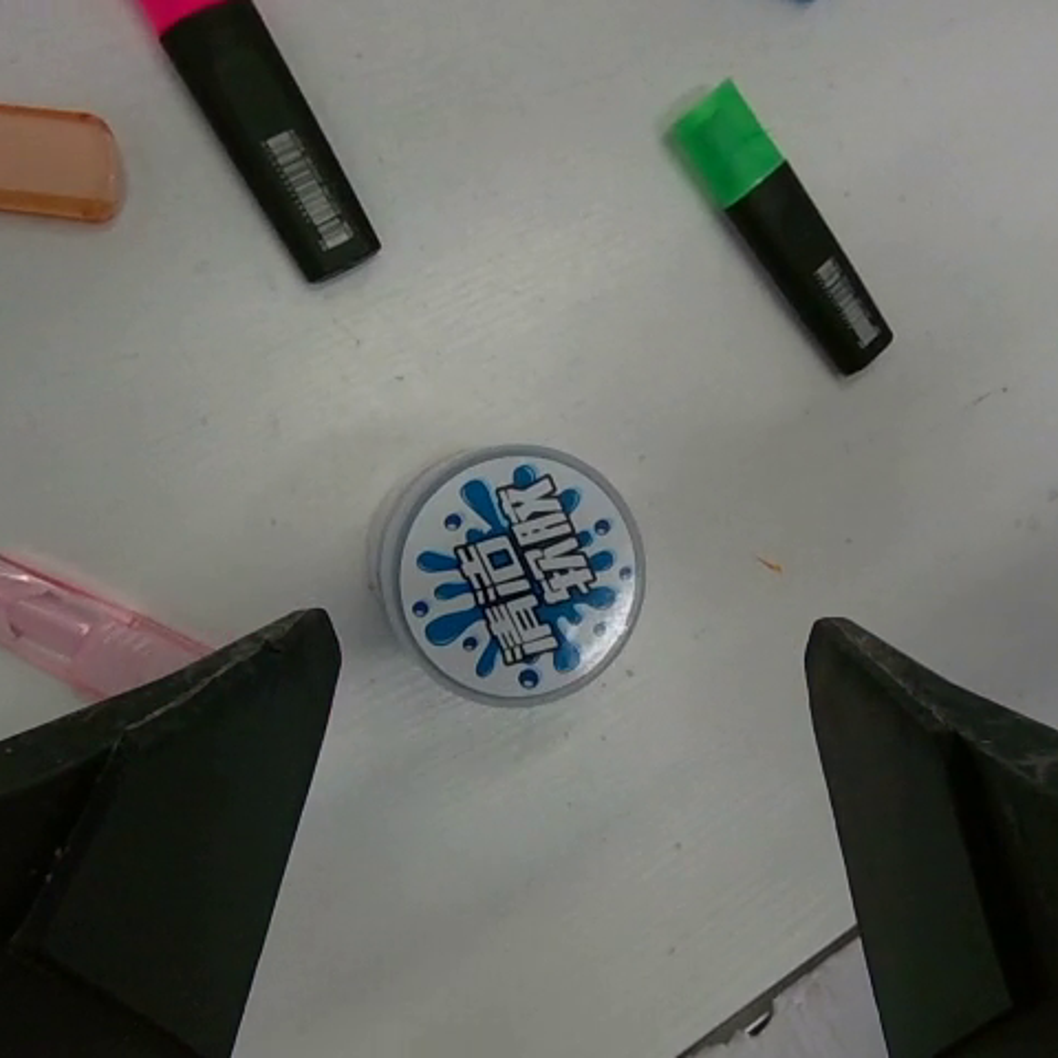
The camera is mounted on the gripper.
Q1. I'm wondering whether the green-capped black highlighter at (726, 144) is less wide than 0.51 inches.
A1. No.

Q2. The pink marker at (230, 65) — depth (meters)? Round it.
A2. About 0.23 meters.

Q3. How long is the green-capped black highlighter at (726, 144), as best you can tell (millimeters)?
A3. About 103 millimeters.

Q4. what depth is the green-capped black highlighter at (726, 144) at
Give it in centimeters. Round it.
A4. About 28 centimeters.

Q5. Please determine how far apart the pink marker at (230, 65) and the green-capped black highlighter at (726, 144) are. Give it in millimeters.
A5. About 148 millimeters.

